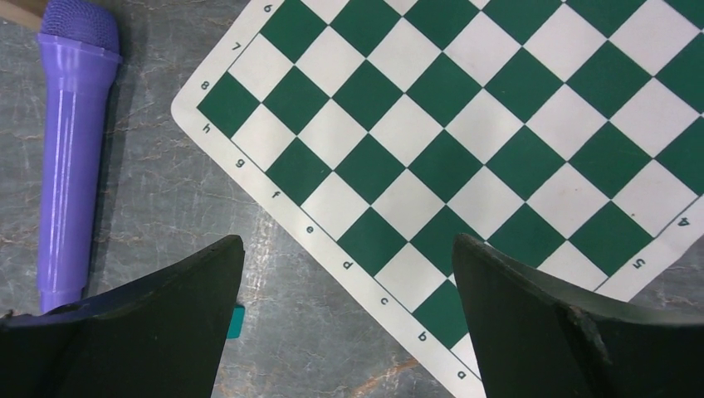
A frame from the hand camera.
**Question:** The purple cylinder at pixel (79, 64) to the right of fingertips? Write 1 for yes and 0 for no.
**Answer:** 0

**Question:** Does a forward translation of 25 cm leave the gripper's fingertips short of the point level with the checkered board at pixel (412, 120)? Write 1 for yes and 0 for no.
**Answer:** 0

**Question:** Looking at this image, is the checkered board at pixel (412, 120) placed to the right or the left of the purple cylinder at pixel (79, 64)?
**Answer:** right

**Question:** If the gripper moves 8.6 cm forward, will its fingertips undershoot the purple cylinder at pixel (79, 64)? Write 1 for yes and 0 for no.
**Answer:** 1

